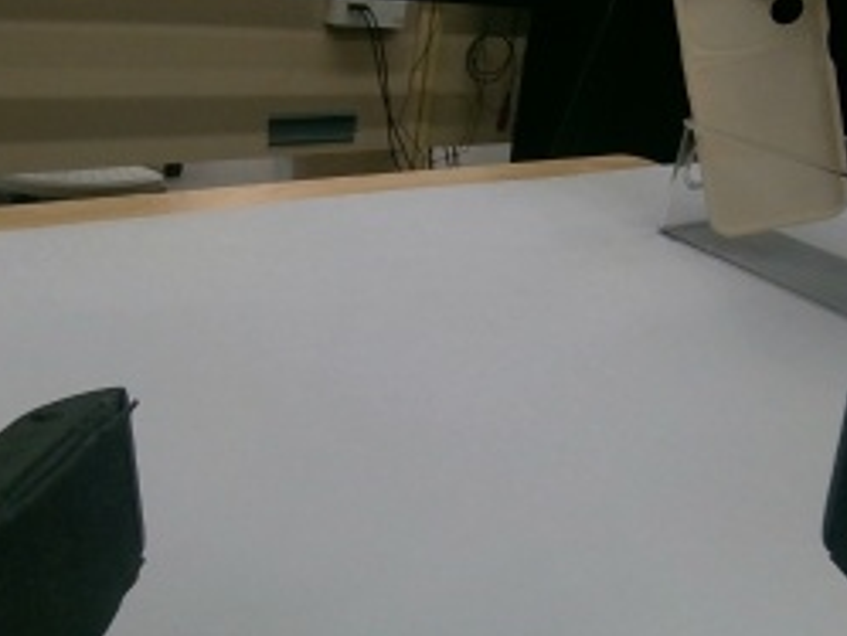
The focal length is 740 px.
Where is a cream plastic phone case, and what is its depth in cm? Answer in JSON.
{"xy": [753, 35], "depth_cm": 46.1}
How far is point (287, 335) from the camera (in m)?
0.317
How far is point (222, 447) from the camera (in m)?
0.246
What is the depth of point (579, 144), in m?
1.470
